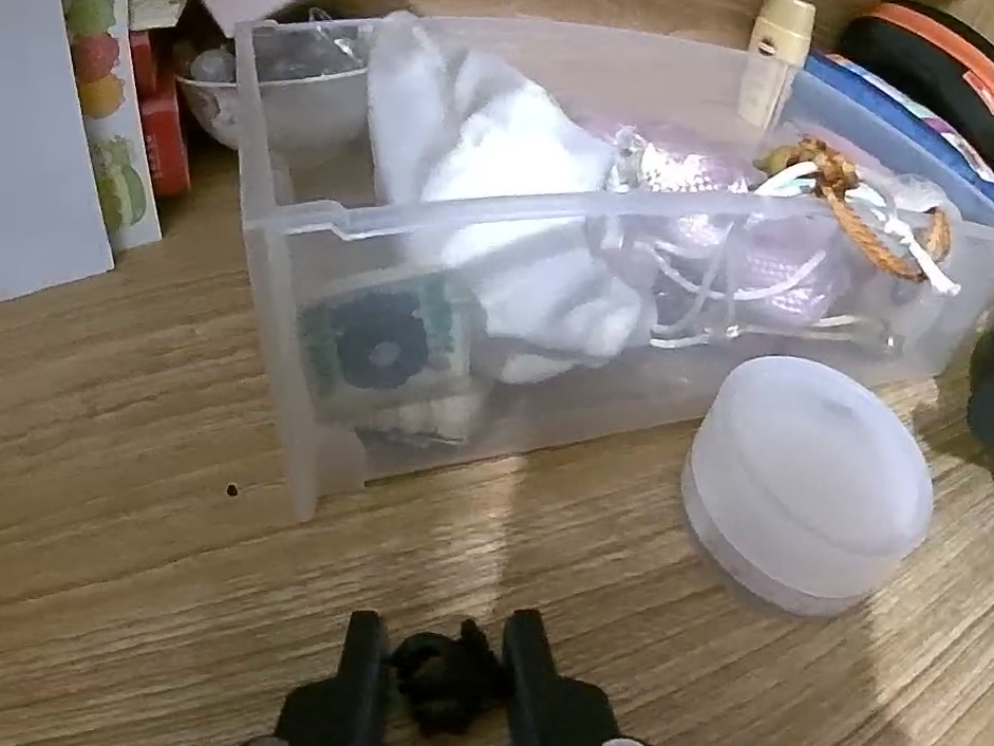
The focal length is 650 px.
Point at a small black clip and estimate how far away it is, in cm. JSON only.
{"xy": [446, 684], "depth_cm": 11.5}
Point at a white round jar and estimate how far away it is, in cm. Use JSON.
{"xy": [809, 492], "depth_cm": 12.6}
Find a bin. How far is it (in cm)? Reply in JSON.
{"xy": [280, 335], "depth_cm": 10.7}
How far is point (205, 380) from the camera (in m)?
0.178
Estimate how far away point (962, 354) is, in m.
0.223
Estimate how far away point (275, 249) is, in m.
0.093
